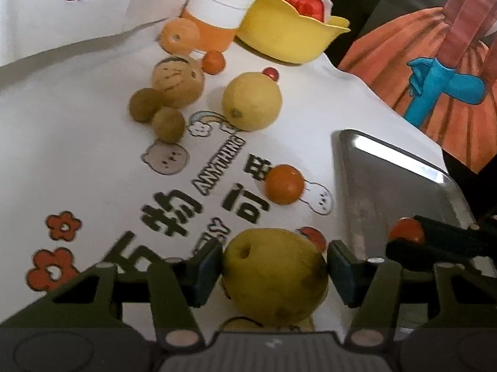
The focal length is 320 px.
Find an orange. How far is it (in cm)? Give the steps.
Location: (284, 183)
Opposite edges: (284, 164), (284, 204)
Apparent span = 204 − 164 = 40 px
True span ≈ 3.1 cm
Distance from the camera = focal length × true span ÷ apparent span = 320 × 3.1 ÷ 40 = 24.8 cm
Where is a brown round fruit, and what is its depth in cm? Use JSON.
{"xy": [176, 78], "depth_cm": 25.1}
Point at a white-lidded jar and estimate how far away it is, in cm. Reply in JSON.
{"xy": [218, 4], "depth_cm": 34.3}
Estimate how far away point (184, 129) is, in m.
0.243
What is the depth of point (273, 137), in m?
0.322
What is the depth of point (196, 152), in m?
0.253
